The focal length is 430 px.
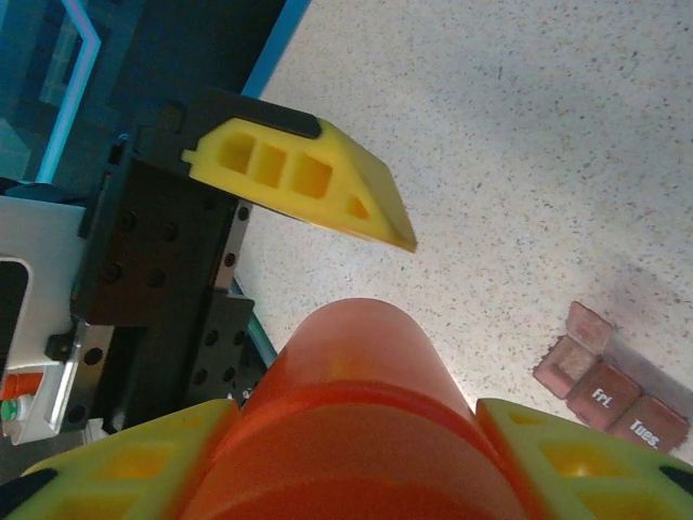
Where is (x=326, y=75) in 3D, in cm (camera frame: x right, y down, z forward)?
(-2.8, -24.1, 53.9)

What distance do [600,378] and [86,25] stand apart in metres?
0.68

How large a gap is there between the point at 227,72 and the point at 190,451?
70.5 cm

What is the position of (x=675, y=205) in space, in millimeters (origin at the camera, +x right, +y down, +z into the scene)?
(215, -39, 275)

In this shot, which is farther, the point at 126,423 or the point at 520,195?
the point at 520,195

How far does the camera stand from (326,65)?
1.779 ft

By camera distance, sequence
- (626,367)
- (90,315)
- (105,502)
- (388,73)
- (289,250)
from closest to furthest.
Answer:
(105,502) < (90,315) < (626,367) < (388,73) < (289,250)

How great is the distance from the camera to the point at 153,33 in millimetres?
582

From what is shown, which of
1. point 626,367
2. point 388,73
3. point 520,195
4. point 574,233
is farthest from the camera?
point 388,73

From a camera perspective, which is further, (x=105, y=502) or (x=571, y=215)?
(x=571, y=215)

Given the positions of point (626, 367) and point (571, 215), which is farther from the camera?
point (571, 215)

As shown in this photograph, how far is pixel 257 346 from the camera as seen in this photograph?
1.806 ft

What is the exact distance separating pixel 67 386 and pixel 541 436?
5.57 inches

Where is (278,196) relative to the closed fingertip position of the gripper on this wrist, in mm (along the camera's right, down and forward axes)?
(-20, -53, 21)

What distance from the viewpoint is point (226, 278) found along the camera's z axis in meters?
0.16

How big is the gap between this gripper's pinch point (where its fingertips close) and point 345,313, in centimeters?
3.3

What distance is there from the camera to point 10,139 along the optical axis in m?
0.57

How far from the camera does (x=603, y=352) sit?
290mm

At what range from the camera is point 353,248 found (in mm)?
462

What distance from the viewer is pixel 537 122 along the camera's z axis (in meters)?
0.35

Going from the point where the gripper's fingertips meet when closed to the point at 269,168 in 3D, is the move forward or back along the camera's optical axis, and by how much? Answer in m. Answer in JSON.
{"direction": "forward", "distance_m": 0.022}

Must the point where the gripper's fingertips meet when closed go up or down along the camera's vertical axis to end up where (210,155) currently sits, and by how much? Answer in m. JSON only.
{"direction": "up", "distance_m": 0.065}

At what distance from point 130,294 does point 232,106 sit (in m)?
0.07

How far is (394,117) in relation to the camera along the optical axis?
1.478 feet

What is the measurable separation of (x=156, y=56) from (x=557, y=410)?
2.158ft

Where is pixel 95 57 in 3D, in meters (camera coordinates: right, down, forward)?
(-0.340, -0.278, 0.565)

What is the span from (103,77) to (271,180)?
0.61m
